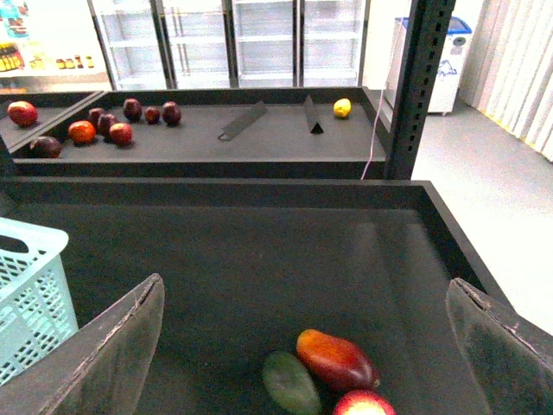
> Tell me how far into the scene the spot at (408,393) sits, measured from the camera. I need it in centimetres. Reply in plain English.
In this image, the depth of the spot at (408,393) is roughly 46.5 centimetres.
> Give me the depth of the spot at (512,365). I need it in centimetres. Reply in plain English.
The distance from the camera to the spot at (512,365) is 7.5 centimetres.
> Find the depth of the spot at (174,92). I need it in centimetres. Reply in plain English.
Seen from the camera, the spot at (174,92) lies at a depth of 150.9 centimetres.
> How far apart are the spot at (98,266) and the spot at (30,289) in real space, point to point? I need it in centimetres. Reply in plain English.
Between the spot at (98,266) and the spot at (30,289), the distance is 27.5 centimetres.
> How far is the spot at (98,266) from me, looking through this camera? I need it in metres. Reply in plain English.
The distance from the camera to the spot at (98,266) is 0.695 metres.
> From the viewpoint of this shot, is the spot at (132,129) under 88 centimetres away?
no
